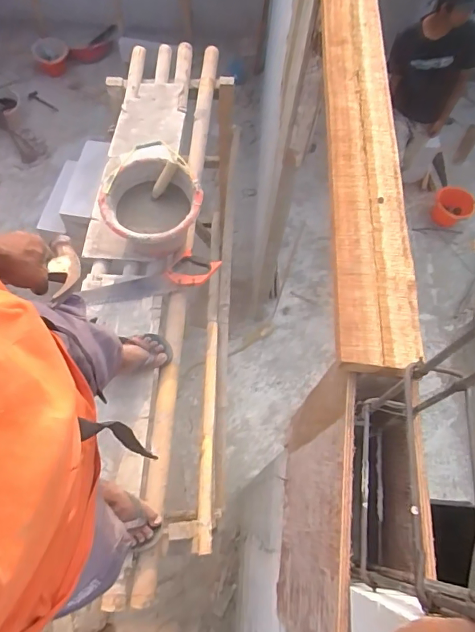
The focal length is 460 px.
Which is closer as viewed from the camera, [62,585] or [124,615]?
[62,585]

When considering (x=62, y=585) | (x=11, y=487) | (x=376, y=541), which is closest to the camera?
(x=11, y=487)

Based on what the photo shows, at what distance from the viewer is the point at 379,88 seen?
2.658 ft

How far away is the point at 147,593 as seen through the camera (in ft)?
3.506

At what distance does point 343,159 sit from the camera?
738 mm

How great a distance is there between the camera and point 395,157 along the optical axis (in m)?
0.753

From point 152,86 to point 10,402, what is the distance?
1.668m

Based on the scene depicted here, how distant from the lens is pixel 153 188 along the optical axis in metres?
1.342

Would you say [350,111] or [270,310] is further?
[270,310]

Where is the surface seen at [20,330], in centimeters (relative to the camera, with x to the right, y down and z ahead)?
(-18.0, 1.2, 37.5)

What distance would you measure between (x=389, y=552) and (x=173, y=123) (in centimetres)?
145.4

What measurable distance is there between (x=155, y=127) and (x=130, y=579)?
1396mm

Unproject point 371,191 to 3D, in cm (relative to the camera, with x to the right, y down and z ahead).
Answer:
(21.2, -19.7, 71.6)

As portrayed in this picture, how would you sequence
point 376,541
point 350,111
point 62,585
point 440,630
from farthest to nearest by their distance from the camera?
point 350,111 → point 376,541 → point 62,585 → point 440,630

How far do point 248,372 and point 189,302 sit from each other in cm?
59.5

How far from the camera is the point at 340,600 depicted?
53.8cm

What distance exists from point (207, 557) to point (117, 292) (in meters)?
1.712

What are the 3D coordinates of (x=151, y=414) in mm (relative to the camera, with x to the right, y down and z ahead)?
(-227, 260, 1211)

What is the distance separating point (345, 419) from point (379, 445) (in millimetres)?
107

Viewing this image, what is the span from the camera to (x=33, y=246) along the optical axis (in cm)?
57.8

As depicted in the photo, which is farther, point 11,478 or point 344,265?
point 344,265

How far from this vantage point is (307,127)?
149.5 cm

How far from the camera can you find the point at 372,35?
871 millimetres
